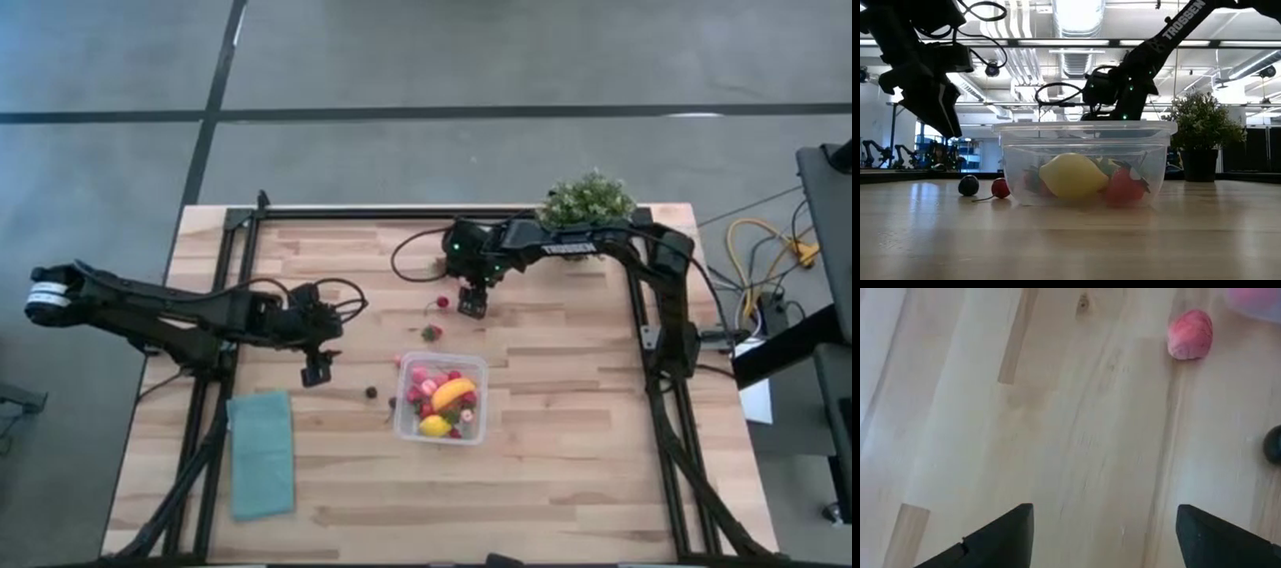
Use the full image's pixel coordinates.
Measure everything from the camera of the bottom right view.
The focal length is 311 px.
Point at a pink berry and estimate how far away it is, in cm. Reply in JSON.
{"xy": [1189, 335], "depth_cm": 18.1}
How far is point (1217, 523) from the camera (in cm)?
8.9
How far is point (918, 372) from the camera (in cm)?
22.8
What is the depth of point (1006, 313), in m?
0.23
